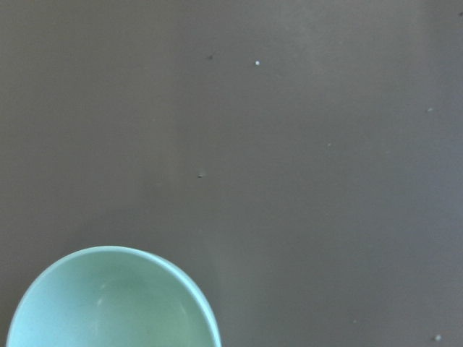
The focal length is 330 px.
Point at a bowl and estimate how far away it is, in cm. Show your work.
Position in the image: (105, 296)
Edges: (23, 296), (204, 296)
Apparent span = 204 - 23 = 181 px
True span ≈ 11.8 cm
Distance from the camera = focal length * true span / apparent span = 330 * 11.8 / 181 = 21.5 cm
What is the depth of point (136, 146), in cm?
25.7
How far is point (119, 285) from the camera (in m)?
0.233
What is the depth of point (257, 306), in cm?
22.9
